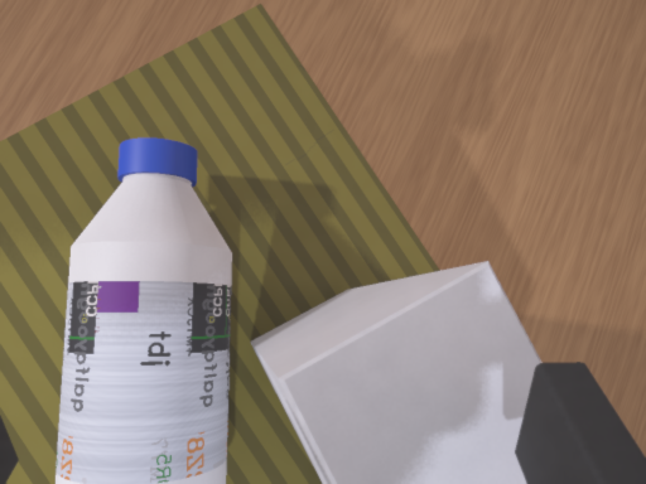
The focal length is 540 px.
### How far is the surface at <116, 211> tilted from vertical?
About 46°

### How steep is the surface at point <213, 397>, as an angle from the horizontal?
About 57°

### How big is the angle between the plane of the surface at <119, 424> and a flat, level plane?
About 9°

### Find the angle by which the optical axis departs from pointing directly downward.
About 12°

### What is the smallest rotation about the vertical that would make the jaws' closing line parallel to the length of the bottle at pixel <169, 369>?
About 89°

